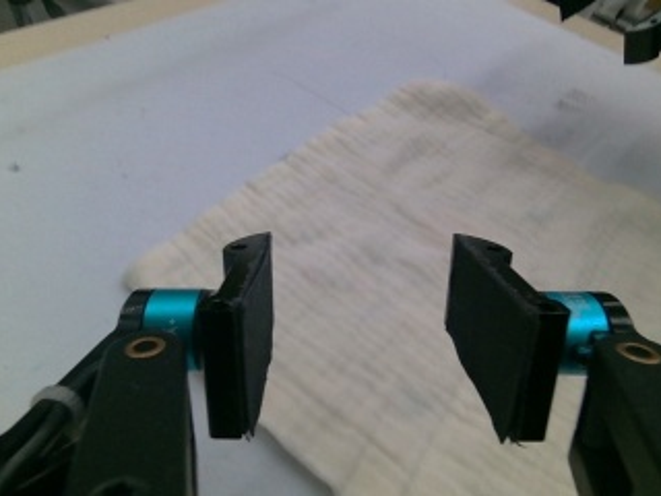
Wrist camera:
The distance from the camera to pixel x=29, y=311 is 194 mm.
When pixel x=434, y=170 and pixel x=643, y=98 are compared by camera distance, the farther is pixel x=643, y=98.
Comparing pixel x=484, y=277 with pixel x=91, y=383, the object at greater depth is pixel x=484, y=277.
Pixel x=7, y=172 appears at a camera distance of 240 mm.
Measured in 3D, the distance from pixel x=7, y=172 to pixel x=304, y=389 is 201 mm.
From the viewpoint of this photo, pixel x=304, y=389 is 195 mm away.
